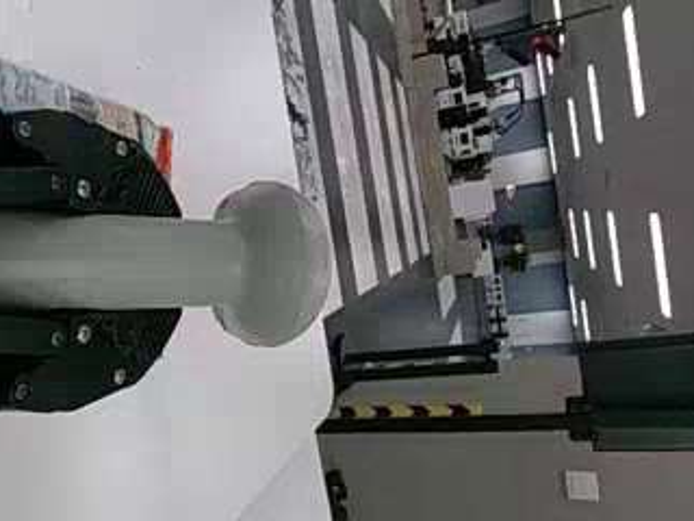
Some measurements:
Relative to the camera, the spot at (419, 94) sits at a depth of 702 cm.
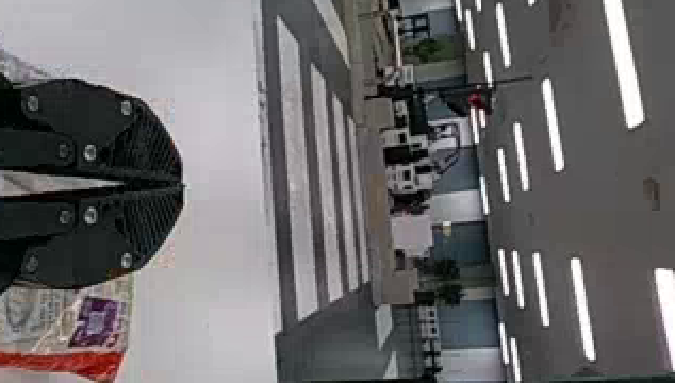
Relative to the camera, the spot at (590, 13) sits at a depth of 461 cm.
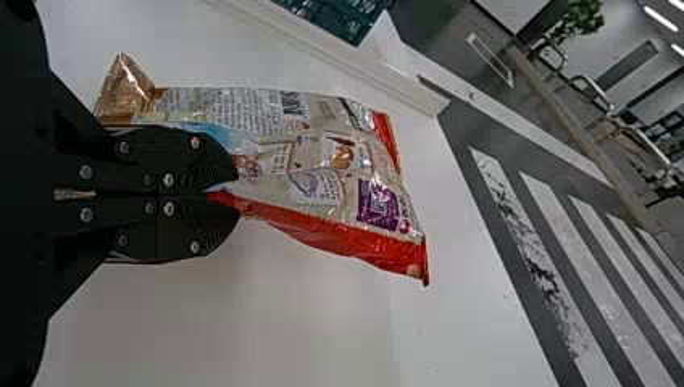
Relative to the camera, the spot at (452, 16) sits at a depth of 630 cm.
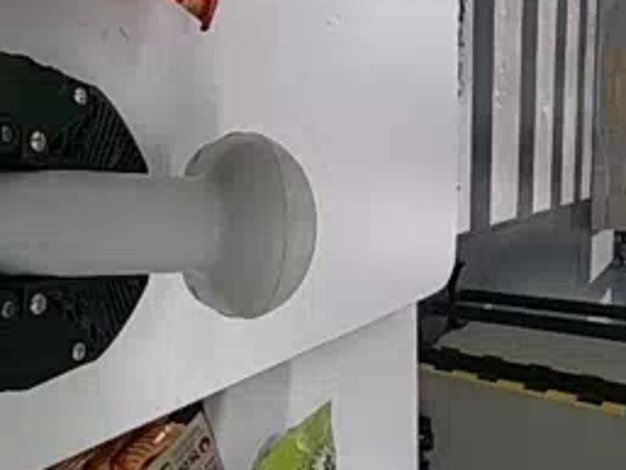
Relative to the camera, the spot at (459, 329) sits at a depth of 251 cm.
